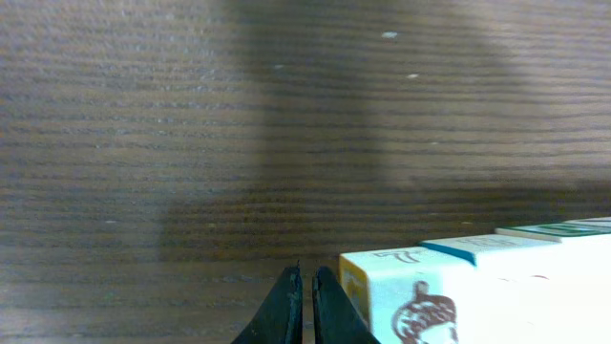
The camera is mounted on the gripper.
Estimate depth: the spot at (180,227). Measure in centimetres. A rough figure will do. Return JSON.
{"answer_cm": 10}
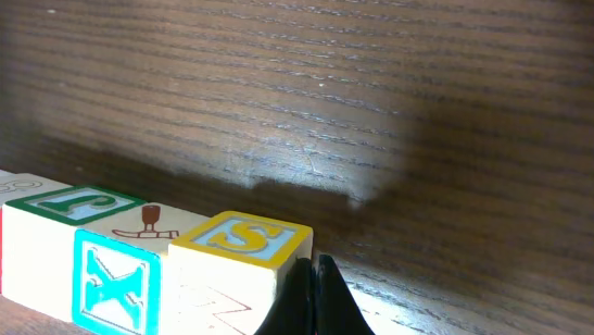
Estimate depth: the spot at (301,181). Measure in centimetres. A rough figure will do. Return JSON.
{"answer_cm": 11}
